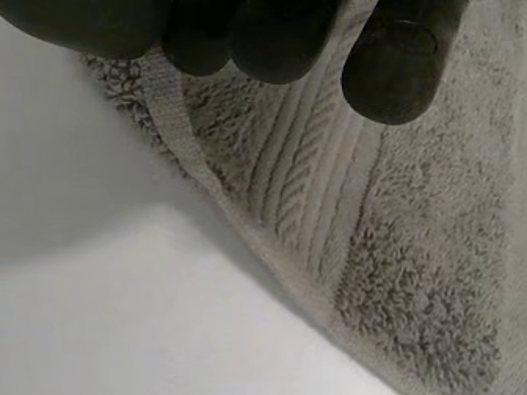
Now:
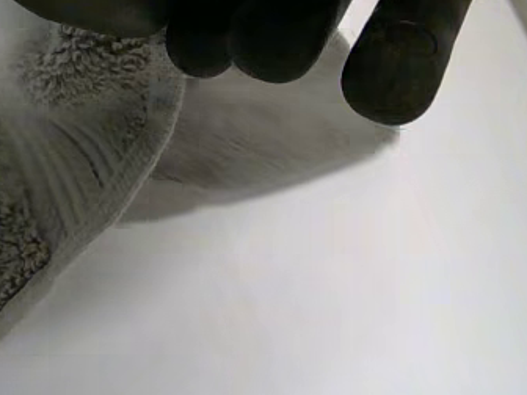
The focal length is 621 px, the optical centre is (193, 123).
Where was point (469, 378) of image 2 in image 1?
out of view
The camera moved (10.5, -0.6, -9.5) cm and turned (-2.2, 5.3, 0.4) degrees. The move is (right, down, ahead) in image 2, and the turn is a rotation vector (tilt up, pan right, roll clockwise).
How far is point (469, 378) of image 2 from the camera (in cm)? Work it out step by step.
Same point in image 1: out of view, so can't triangulate
Depth by eye ≈ 39.3 cm
